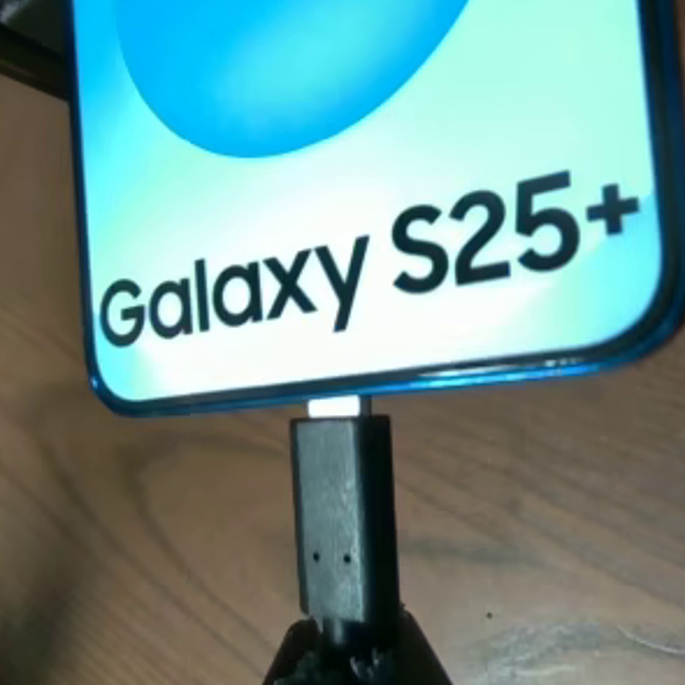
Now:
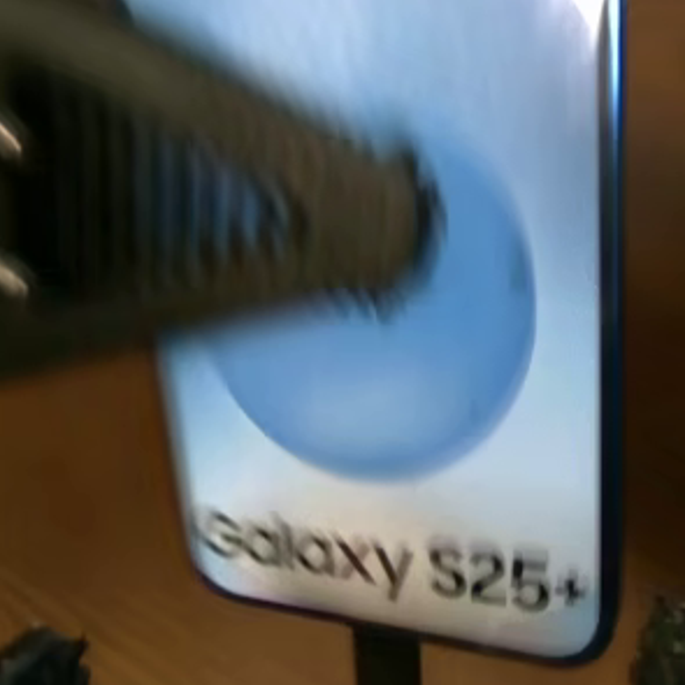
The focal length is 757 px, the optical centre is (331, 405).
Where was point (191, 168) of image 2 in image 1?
moved
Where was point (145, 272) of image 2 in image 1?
moved
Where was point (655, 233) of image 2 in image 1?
out of view
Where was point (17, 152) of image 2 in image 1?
out of view
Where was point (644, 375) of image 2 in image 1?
out of view
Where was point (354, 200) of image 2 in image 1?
out of view
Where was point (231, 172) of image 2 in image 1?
out of view
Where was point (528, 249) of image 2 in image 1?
out of view
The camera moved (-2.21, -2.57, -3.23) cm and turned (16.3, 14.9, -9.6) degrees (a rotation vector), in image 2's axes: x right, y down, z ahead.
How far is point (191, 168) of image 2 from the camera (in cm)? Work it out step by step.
Same point in image 1: it moved, so can't triangulate
Depth by eye ≈ 8.8 cm
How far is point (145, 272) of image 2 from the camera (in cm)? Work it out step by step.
Same point in image 1: it moved, so can't triangulate
Depth by eye ≈ 9.3 cm
